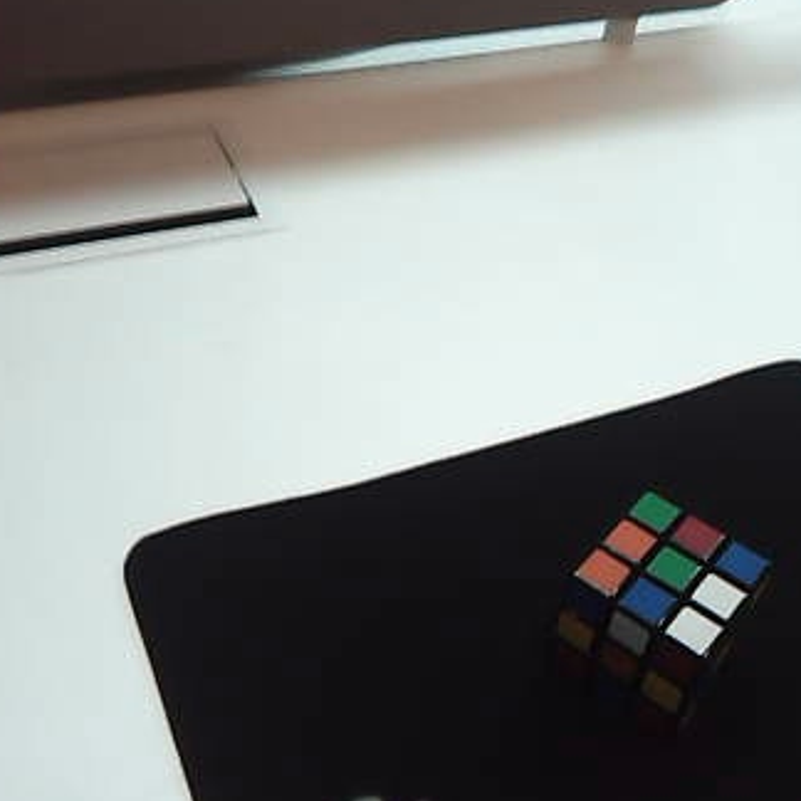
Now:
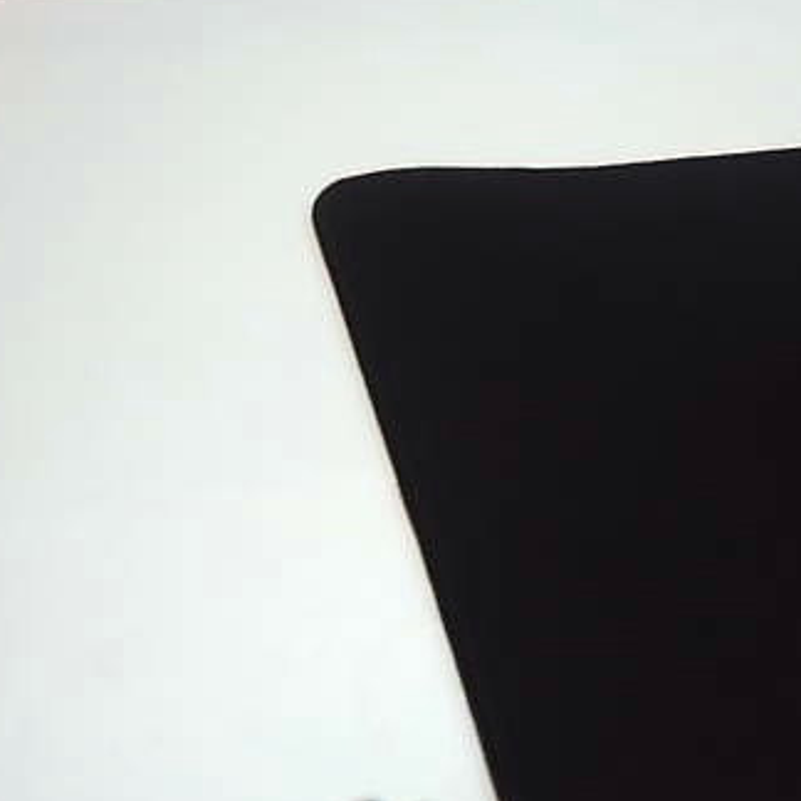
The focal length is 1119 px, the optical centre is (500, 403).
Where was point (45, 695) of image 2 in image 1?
out of view
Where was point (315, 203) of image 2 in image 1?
[126, 563]
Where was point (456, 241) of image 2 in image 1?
[244, 590]
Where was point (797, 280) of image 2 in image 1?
[513, 595]
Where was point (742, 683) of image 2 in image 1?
out of view
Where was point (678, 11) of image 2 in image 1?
[426, 265]
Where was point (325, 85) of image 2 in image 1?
[122, 406]
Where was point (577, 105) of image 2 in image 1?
[341, 402]
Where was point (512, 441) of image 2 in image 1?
out of view
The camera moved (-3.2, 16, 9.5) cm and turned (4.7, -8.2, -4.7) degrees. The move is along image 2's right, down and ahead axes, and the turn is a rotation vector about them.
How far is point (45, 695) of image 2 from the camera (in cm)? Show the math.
Match in image 1: out of view, so can't triangulate
Depth: about 22.9 cm
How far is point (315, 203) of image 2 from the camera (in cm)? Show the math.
Match in image 1: (126, 563)
Lens distortion: small
Corrected for the turn = (126, 563) rotated by (-4.7, 8.2, 4.7) degrees = (278, 626)
Shift in y = 626 - 203 = 423 px
Pixels from centre = 626 - 403 = 223 px
Depth = (focal length * move down - pixels from centre * move ahead) / shift = (1119 * 16 - 223 * 9.5) / 423 = (17904 - 2118.5) / 423 = 15785.5 / 423 = 37.3 cm
